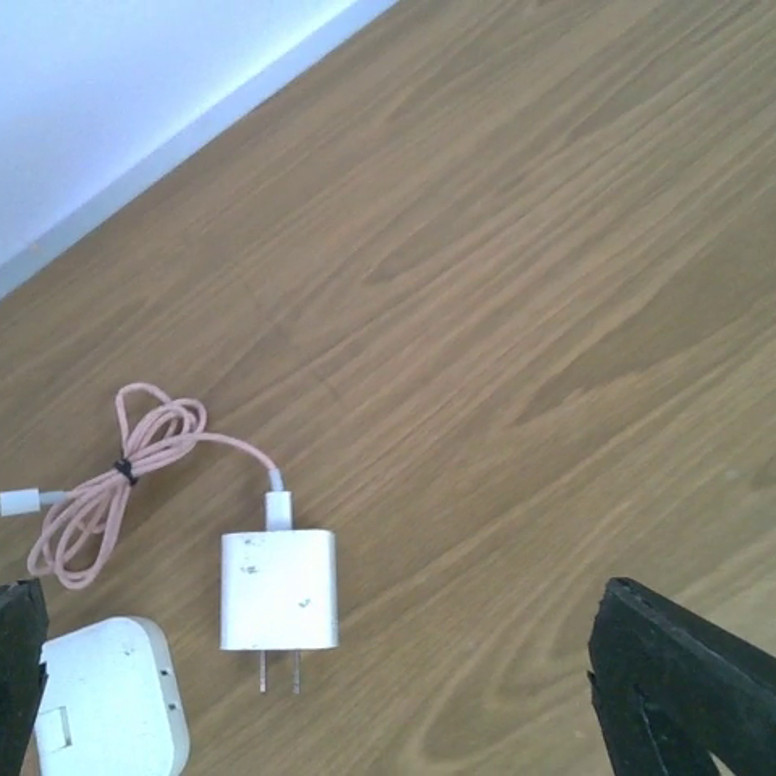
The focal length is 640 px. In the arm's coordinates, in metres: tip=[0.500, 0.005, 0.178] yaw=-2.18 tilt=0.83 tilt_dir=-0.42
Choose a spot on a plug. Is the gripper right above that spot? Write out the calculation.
Plug: at (277, 569)
Going straight down, the gripper lands at: (401, 630)
Gap right in the image ≈ -0.042 m
Gap up in the image ≈ 0.021 m
Image right, in the arm's axes = (cos(yaw), sin(yaw)) = (cos(-2.18), sin(-2.18)) = (-0.572, -0.820)
Image up, in the arm's axes = (-sin(yaw), cos(yaw)) = (0.820, -0.572)
Move = gap right · image right + gap up · image up = -0.042 · (-0.572, -0.820) + 0.021 · (0.820, -0.572) = (0.041, 0.022) m
Goal = tip + move = (0.500, 0.005) + (0.041, 0.022) = (0.541, 0.027) m
Distance to move = √(0.041² + 0.022²) = 0.047 m
Lined up (within 0.02 m)? 0.047 ≥ 0.02, so no
